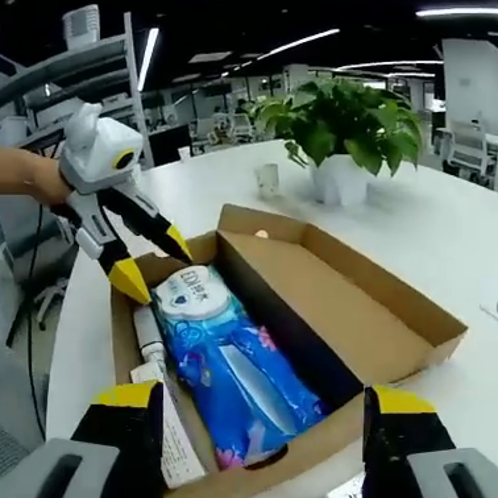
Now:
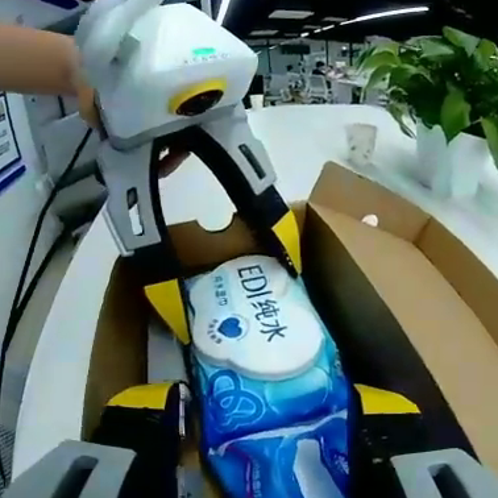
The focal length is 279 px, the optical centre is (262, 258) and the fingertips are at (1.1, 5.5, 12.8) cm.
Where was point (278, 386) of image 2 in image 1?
[209, 321]
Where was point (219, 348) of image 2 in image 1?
[176, 309]
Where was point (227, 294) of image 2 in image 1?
[177, 287]
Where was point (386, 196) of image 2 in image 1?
[270, 217]
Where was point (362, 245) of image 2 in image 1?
[254, 251]
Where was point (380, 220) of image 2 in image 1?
[269, 233]
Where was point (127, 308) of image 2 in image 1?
[122, 305]
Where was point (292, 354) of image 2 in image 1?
[213, 304]
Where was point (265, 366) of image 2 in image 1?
[200, 312]
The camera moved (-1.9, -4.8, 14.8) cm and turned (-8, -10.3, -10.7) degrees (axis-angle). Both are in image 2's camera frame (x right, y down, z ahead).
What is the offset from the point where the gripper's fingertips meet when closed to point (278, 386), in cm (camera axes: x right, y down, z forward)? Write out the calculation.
Match in image 1: (209, 321)
Lens distortion: significant, but it mostly cancels in the depth
Corrected for the turn = (209, 321) rotated by (8, 10.3, 10.7) degrees = (253, 274)
Shift in y = 274 - 386 = -112 px
Pixels from centre = 274 - 258 = 16 px
Depth = (focal length * move down - pixels from centre * move ahead) / shift = (279 * (-4.8) - 16 * 14.8) / (-112) = (-1339.2 - 236.8) / (-112) = -1576 / (-112) = 14.1 cm
Right of the camera ≈ 0.9 cm
Down from the camera ≈ 7.0 cm
Offset = (right, down, depth) - fingertips = (0.9, 7.0, 14.1) - (1.1, 5.5, 12.8) = (-0.2, 1.5, 1.3) cm
Between the fingers? maybe
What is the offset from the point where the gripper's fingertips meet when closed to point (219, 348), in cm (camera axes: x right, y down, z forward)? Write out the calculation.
Match in image 1: (176, 309)
Lens distortion: small
Corrected for the turn = (176, 309) rotated by (8, 10.3, 10.7) degrees = (225, 257)
Shift in y = 257 - 348 = -91 px
Pixels from centre = 257 - 258 = -1 px
Depth = (focal length * move down - pixels from centre * move ahead) / shift = (279 * (-4.8) - (-1) * 14.8) / (-91) = (-1339.2 - (-14.8)) / (-91) = -1324.4 / (-91) = 14.6 cm
Right of the camera ≈ -2.4 cm
Down from the camera ≈ 4.9 cm
Offset = (right, down, depth) - fingertips = (-2.4, 4.9, 14.6) - (1.1, 5.5, 12.8) = (-3.5, -0.6, 1.8) cm
Between the fingers? no
